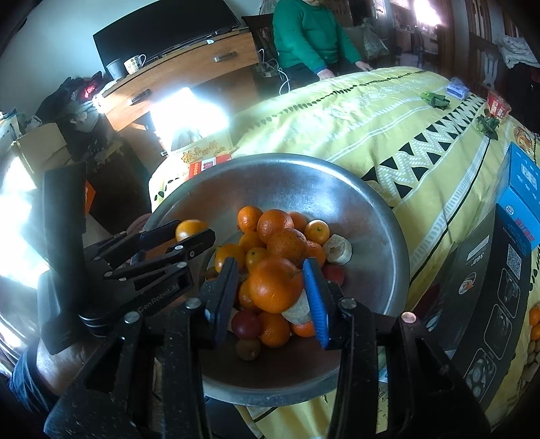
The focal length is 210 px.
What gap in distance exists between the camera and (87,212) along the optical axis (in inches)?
26.55

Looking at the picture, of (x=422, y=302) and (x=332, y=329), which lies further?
(x=422, y=302)

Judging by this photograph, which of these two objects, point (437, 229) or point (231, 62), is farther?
point (231, 62)

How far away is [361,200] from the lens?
22.4cm

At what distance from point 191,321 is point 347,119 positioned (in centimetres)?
51.5

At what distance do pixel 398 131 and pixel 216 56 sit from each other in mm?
834

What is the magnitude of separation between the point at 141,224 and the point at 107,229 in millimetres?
255

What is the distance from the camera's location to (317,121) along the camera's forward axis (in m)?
0.454

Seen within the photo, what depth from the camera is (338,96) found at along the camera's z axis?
0.529 meters

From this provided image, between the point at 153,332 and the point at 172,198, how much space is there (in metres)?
0.211

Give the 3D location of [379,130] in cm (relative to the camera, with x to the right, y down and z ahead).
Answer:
(25.8, -19.3, 39.3)

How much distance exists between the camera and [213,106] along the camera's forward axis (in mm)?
423

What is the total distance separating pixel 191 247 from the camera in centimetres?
16.2

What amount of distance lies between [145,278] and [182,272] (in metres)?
0.026

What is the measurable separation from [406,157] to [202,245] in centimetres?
39.5

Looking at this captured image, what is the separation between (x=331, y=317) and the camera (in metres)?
0.071

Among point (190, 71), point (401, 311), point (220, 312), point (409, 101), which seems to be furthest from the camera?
point (190, 71)

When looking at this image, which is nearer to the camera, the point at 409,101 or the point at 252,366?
the point at 252,366

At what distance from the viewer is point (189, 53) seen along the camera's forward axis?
667mm

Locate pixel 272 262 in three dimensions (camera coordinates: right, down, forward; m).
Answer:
(0.006, 0.041, 0.179)

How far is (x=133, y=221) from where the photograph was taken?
42.49 inches

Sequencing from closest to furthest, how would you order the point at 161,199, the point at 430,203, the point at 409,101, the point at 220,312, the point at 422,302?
1. the point at 220,312
2. the point at 422,302
3. the point at 430,203
4. the point at 161,199
5. the point at 409,101

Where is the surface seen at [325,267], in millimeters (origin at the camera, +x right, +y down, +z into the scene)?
(67, 59, 225)
